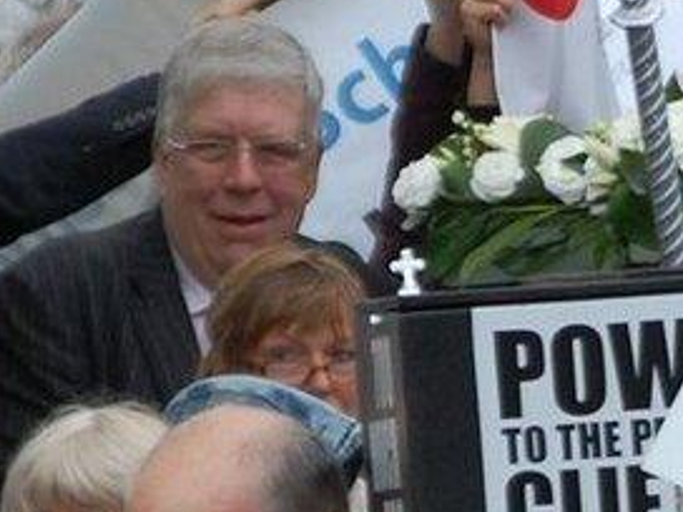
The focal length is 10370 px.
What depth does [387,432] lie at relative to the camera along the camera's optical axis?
12.8 metres

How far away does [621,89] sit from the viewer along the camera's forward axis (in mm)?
15396

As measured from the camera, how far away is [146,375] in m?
17.2

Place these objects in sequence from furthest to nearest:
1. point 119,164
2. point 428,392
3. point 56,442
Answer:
point 119,164, point 56,442, point 428,392

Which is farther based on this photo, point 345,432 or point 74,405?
point 74,405

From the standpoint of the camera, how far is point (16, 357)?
17.6 metres

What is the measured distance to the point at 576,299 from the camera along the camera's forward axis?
12.7 m

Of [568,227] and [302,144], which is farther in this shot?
[302,144]

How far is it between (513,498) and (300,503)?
358 millimetres

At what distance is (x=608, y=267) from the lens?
1332cm

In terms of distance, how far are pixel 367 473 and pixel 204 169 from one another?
4.32m

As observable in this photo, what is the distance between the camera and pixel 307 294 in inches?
615

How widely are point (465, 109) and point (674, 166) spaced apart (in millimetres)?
3434

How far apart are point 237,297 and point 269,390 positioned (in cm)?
222

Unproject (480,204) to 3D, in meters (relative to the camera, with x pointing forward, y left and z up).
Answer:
(13.56, -0.18, 0.07)

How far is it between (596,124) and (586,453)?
3.84 feet

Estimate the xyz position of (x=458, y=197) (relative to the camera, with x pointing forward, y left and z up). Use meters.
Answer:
(13.62, -0.15, 0.08)

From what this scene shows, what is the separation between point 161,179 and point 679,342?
16.0 ft

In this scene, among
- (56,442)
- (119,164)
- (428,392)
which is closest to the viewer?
(428,392)

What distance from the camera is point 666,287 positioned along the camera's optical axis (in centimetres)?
1272

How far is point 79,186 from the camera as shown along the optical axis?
18959mm

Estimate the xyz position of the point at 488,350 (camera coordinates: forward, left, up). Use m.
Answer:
(12.68, -0.18, -0.12)

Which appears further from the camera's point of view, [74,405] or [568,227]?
[74,405]
